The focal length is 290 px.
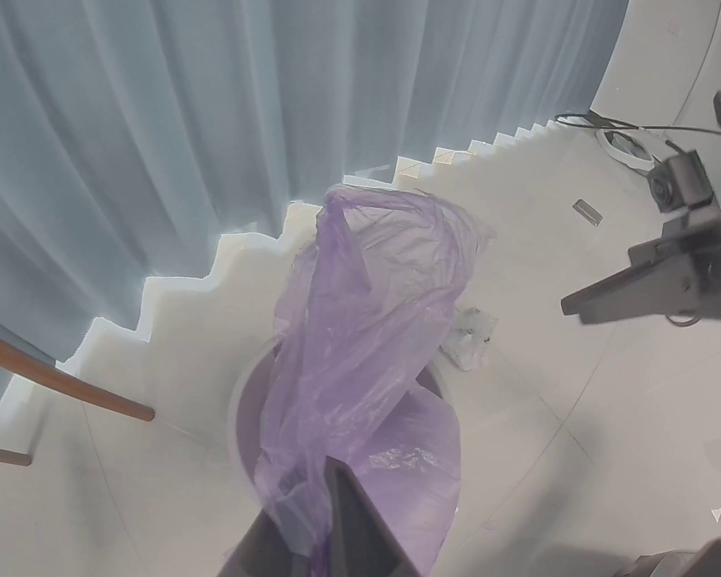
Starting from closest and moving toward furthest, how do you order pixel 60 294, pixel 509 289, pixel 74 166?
pixel 74 166 < pixel 60 294 < pixel 509 289

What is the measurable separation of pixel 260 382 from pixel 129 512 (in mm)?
406

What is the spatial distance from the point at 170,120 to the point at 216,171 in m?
0.149

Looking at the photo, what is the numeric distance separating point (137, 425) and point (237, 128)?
584mm

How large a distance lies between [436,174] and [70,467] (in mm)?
1264

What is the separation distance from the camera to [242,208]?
601 millimetres

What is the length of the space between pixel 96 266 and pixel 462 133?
1148 mm

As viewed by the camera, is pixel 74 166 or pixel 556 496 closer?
pixel 74 166

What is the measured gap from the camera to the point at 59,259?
0.964 feet

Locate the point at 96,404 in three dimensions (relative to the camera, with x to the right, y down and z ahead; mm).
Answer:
(-373, 163, 288)

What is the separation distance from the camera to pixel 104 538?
0.895ft

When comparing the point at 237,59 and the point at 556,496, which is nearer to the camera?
the point at 237,59

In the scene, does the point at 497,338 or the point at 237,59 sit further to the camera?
the point at 497,338

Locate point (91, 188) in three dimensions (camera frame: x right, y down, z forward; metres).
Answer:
(-0.449, -0.186, 0.356)

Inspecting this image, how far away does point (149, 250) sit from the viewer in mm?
499

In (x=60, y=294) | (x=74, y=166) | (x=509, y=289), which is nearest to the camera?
(x=74, y=166)

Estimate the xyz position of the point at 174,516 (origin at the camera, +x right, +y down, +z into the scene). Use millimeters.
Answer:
(-300, 385, 335)

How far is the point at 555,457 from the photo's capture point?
0.469m

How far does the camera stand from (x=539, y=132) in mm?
1383

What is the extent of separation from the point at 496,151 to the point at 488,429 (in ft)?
3.599

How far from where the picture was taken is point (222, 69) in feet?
1.172

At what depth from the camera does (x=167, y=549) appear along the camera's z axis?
298mm

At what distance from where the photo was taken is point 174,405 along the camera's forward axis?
17.62 inches
